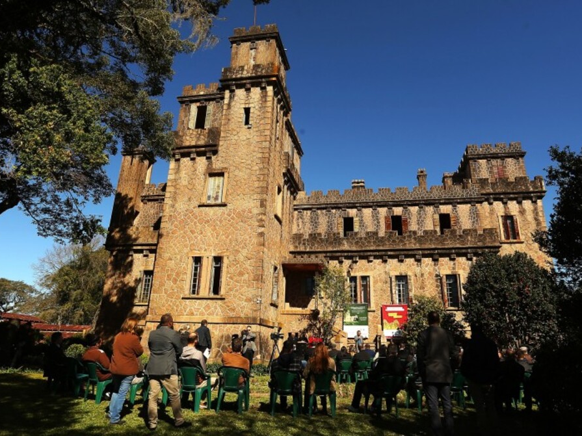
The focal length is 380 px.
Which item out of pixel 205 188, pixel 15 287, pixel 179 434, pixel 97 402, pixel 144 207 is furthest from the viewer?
pixel 15 287

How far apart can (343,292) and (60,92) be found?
14.7 metres

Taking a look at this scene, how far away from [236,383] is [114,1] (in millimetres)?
8820

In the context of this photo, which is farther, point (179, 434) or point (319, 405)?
point (319, 405)

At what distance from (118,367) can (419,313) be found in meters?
16.0

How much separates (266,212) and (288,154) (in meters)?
5.33

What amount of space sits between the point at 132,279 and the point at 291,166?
36.7 feet

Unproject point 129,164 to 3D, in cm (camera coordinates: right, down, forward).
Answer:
(-1063, -356, 2534)

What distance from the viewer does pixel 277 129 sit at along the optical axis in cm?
2027

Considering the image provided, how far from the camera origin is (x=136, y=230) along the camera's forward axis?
895 inches

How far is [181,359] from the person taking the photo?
735 centimetres

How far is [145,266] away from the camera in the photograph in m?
21.8

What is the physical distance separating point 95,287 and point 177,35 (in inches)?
1413

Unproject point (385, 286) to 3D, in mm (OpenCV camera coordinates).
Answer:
(5454, 3960, 22041)

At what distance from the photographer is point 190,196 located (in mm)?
18974

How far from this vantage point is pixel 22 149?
12.0m

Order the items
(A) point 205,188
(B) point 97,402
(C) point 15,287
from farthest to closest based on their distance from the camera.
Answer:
(C) point 15,287 → (A) point 205,188 → (B) point 97,402

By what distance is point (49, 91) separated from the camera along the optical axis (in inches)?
489

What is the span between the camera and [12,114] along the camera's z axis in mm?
12106

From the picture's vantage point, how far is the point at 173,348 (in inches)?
255

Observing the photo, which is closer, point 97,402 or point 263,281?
point 97,402

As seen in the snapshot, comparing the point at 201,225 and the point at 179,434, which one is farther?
the point at 201,225

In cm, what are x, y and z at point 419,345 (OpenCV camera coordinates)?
(207, 205, 616)
